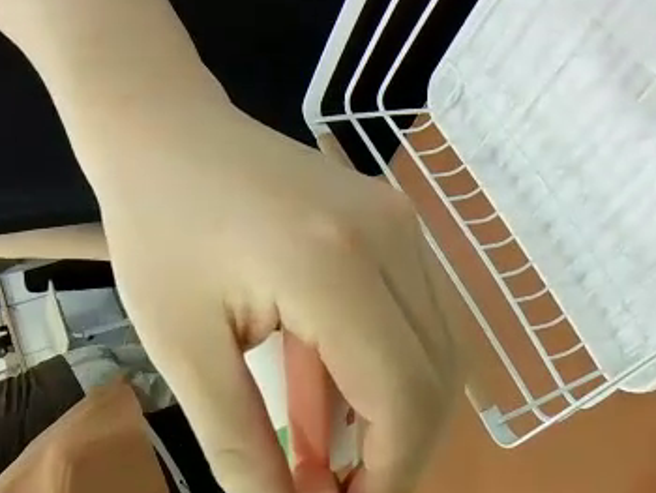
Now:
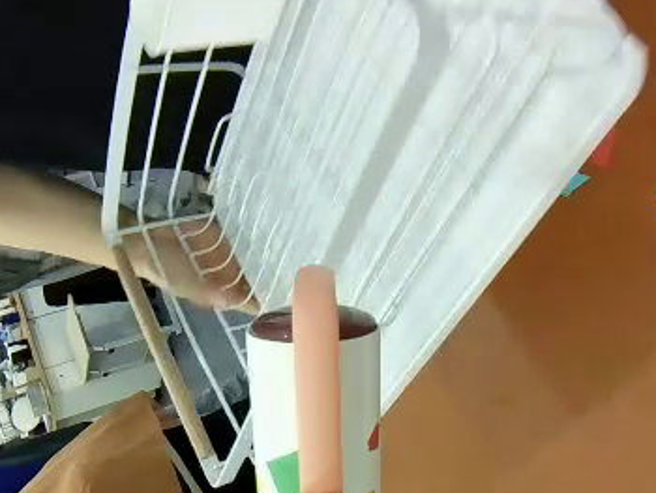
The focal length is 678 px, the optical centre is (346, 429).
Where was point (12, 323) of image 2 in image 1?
out of view
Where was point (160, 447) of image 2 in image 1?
[141, 430]
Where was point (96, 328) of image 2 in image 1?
[76, 315]
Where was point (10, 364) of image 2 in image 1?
out of view
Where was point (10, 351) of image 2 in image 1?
out of view
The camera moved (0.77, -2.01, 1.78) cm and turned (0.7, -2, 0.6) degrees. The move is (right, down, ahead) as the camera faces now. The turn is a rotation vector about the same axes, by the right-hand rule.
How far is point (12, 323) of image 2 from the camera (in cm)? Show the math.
Match in image 1: out of view, so can't triangulate
Depth by eye ≈ 431.6 cm
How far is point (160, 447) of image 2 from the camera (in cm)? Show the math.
Match in image 1: (141, 430)
Lens distortion: small
Corrected for the turn = (141, 430) rotated by (-0.7, 2, -0.6) degrees = (167, 440)
Parallax in x = 167 − 160 = 7 px, too small to triangulate
Depth by eye ≈ 163.1 cm
